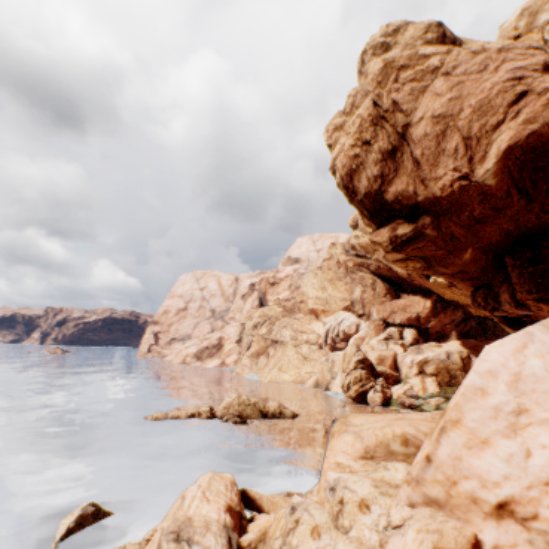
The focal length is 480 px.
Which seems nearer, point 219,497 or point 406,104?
point 219,497

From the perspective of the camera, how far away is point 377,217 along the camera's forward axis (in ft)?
145

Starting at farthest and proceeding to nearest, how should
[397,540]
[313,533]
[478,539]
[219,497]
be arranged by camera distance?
[219,497] > [313,533] > [397,540] > [478,539]

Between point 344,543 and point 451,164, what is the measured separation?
31.5m

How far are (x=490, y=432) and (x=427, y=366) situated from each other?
203 feet

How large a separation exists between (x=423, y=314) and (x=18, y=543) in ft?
218

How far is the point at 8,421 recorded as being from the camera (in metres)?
45.6

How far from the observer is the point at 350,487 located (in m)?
10.4

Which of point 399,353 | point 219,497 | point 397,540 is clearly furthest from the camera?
point 399,353

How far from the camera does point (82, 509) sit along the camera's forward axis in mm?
22660

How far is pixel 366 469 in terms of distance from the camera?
12057mm

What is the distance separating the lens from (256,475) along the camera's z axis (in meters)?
31.6

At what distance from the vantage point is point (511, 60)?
1390 inches

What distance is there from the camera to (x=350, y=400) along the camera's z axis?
6553 centimetres

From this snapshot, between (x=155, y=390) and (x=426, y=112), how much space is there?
53790 mm

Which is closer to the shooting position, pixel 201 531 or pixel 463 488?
pixel 463 488

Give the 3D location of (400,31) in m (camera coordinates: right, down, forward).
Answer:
(12.51, -23.41, 52.10)

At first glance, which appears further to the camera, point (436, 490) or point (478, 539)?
point (436, 490)

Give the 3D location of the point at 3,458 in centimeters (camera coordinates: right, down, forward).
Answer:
(-2009, 1372, 3319)

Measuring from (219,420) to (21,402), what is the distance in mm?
26201

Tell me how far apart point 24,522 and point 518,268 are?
130ft

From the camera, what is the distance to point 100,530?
864 inches

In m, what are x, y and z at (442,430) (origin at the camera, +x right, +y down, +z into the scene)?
(3.32, 3.11, 9.08)
